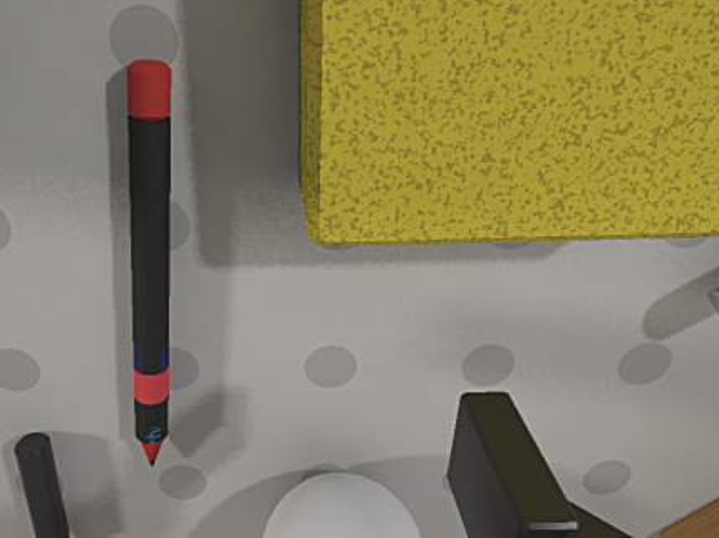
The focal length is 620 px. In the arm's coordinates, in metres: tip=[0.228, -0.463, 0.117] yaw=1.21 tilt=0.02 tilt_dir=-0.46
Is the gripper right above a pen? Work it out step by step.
Pen: pixel (150, 245)
Where the gripper would land: (214, 282)
Offset right in the picture ≈ -0.012 m
Offset up in the picture ≈ 0.014 m
Picture right, in the arm's axes = (cos(yaw), sin(yaw)) = (cos(1.21), sin(1.21)) = (0.353, 0.936)
Picture up, in the arm's axes = (-sin(yaw), cos(yaw)) = (-0.936, 0.353)
Move = offset right · picture right + offset up · picture up = -0.012 · (0.353, 0.936) + 0.014 · (-0.936, 0.353) = (-0.017, -0.006) m
Target = tip + move = (0.228, -0.463) + (-0.017, -0.006) = (0.211, -0.469) m
Length of the move = √((-0.017)² + (-0.006)²) = 0.018 m
Lined up (within 0.02 m)? 0.018 < 0.02, so yes
